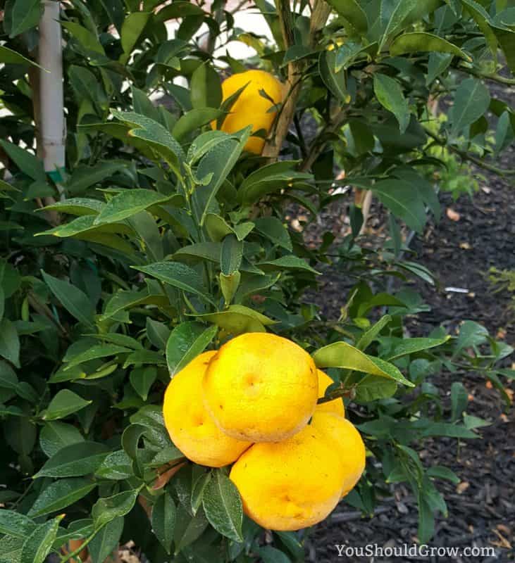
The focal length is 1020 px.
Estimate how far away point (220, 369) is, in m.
0.615
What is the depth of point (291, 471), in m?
0.631
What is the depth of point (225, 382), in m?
0.609
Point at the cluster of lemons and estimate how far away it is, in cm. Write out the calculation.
Pixel: (266, 428)
Opposite edges: (196, 358), (338, 500)
Span in the image = √((338 - 196)² + (500 - 358)²) = 201 px
Real span ≈ 12.6 cm
Depth = focal length · real span / span in the image = 1020 · 12.6 / 201 = 63.9 cm
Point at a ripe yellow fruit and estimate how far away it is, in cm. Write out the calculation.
Pixel: (261, 387)
Opposite edges: (203, 388), (317, 387)
Span in the image = √((317 - 203)² + (388 - 387)²) = 114 px
Real span ≈ 6.8 cm
Depth = focal length · real span / span in the image = 1020 · 6.8 / 114 = 60.8 cm
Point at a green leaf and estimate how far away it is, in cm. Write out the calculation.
Pixel: (356, 362)
Opposite edges: (316, 350), (413, 384)
Span in the image = √((413 - 316)² + (384 - 350)²) = 103 px
Real span ≈ 6.2 cm
Depth = focal length · real span / span in the image = 1020 · 6.2 / 103 = 61.4 cm
